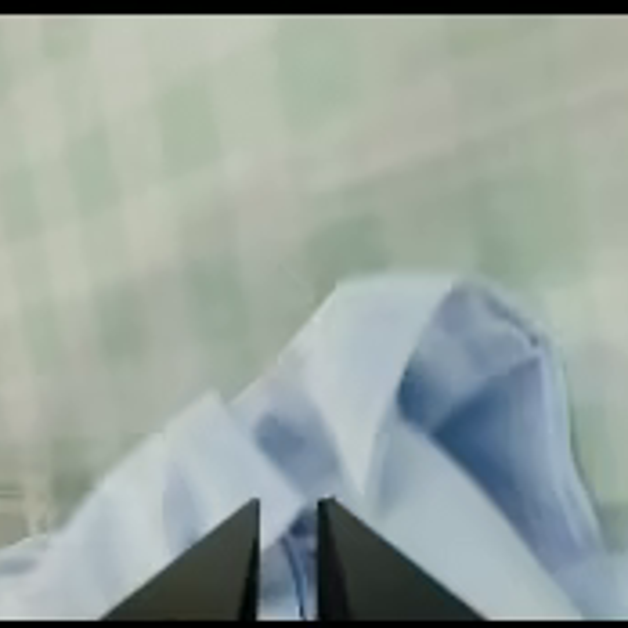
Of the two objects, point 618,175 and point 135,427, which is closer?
point 618,175

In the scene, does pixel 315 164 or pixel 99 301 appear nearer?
pixel 315 164

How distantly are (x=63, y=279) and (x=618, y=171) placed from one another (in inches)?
12.26

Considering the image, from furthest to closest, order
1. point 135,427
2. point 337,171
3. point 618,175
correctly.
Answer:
1. point 135,427
2. point 337,171
3. point 618,175

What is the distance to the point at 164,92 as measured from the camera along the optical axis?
387mm

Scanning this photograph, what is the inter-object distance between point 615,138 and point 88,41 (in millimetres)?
271

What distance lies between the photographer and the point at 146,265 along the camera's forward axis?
41.4 centimetres

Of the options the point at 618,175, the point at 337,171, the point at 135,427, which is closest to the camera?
the point at 618,175

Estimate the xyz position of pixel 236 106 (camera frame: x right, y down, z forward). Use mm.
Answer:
(-33, -89, 359)

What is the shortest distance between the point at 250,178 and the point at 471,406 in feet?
0.520

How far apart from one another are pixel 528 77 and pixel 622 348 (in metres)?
0.092

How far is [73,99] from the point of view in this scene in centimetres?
43.3

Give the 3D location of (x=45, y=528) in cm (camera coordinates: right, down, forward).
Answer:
(-17.1, 13.6, 51.3)

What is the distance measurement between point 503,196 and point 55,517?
0.353m

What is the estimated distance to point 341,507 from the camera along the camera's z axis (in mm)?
188

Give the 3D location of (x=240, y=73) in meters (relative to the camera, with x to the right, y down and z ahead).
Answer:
(-0.031, -0.101, 0.354)

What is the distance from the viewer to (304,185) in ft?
1.118

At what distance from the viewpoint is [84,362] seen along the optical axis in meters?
0.461

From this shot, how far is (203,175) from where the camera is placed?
378 mm

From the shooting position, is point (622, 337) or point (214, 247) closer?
point (622, 337)

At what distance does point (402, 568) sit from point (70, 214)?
35.0cm

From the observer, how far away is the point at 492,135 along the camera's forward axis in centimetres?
28.5

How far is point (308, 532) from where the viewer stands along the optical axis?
23.3 cm
